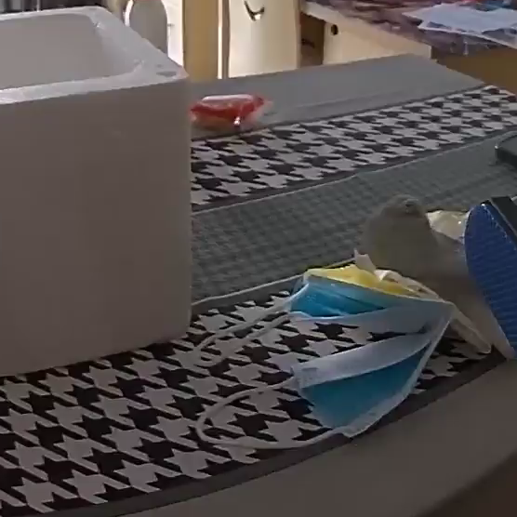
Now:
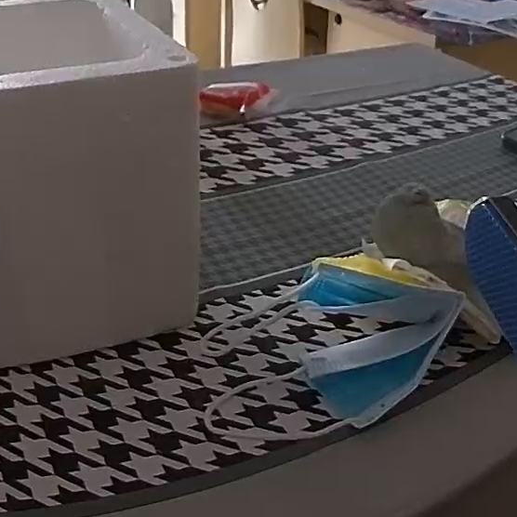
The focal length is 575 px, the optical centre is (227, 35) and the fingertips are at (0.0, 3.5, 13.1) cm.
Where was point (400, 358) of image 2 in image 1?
[390, 368]
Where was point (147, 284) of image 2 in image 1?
[139, 295]
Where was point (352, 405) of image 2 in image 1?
[343, 415]
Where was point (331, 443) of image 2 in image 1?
[322, 451]
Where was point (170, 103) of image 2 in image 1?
[161, 118]
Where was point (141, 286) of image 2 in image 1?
[134, 298]
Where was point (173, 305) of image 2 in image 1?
[166, 316]
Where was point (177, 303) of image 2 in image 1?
[170, 314]
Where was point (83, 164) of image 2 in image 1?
[76, 177]
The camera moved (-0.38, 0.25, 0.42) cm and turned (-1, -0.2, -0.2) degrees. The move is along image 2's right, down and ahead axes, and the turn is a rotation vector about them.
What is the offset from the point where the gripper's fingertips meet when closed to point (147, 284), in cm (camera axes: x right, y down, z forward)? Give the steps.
Match in image 1: (139, 295)
Lens distortion: too large to triangulate
Estimated depth ≈ 27.8 cm
Right of the camera ≈ -4.2 cm
Down from the camera ≈ 13.0 cm
From the fingertips = (right, down, depth) - fingertips = (-4.2, 13.0, 27.8) - (0.0, 3.5, 13.1) = (-4.2, 9.5, 14.7) cm
Would closing now pinch that exact spot? no
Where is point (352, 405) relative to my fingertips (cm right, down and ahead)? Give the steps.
Match in image 1: (343, 415)
Lens distortion: too large to triangulate
Estimated depth ≈ 22.9 cm
Right of the camera ≈ 6.0 cm
Down from the camera ≈ 17.8 cm
From the fingertips = (right, down, depth) - fingertips = (6.0, 17.8, 22.9) - (0.0, 3.5, 13.1) = (6.0, 14.3, 9.8) cm
Would closing now pinch that exact spot? no
